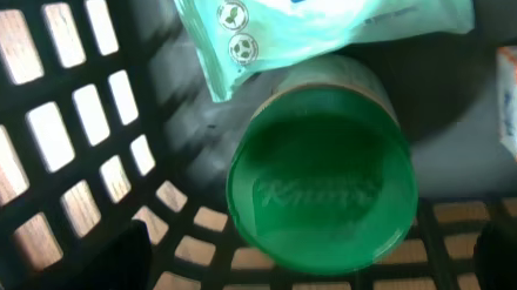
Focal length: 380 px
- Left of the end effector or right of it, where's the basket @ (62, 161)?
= left
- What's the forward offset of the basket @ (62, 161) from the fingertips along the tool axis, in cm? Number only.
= 5.4
